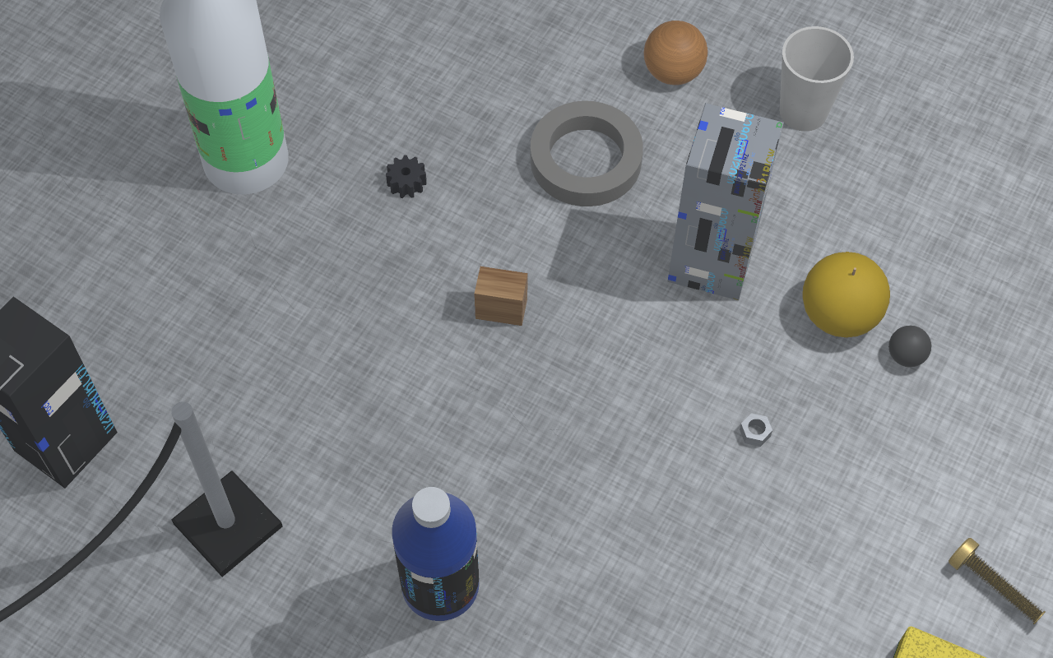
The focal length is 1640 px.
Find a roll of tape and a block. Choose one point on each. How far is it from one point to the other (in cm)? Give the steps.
Roll of tape: at (586, 186), depth: about 164.3 cm
Block: at (501, 295), depth: about 155.2 cm
Gap in the image plane: about 13.9 cm
Depth gap = 164.3 - 155.2 = 9.1 cm
Straight-line distance = sqrt(gap in the image plane^2 + depth gap^2) = sqrt(13.9^2 + 9.1^2) = 16.6 cm
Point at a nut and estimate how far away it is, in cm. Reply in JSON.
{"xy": [758, 422], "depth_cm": 153.5}
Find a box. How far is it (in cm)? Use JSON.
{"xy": [48, 396], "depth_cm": 139.3}
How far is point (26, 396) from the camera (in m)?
1.363
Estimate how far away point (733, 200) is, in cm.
146.5
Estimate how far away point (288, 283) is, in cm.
161.4
